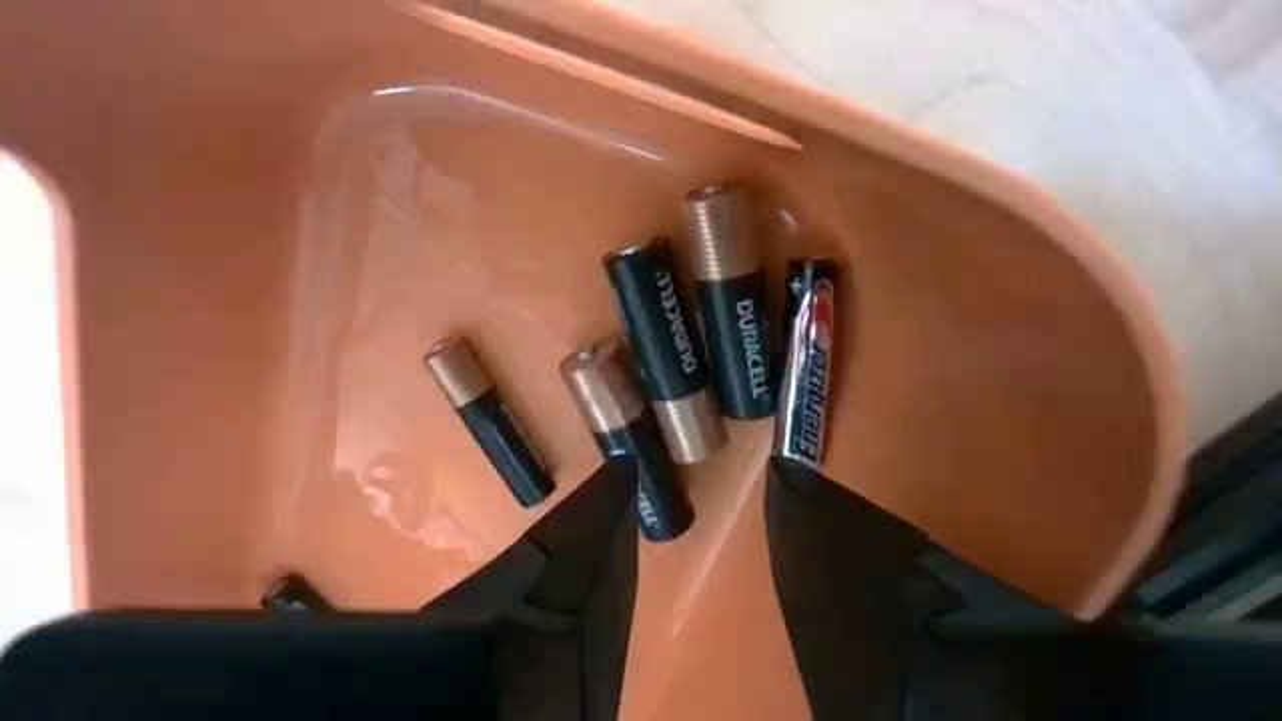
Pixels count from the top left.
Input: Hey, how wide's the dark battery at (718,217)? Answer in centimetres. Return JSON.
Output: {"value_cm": 1.4}
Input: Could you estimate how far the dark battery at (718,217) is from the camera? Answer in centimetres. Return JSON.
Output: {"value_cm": 12.4}
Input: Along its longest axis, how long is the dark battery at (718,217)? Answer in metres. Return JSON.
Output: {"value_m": 0.050}
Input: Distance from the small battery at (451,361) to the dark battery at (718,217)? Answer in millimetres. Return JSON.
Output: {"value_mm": 67}
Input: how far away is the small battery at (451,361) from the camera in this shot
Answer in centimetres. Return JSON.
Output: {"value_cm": 14.6}
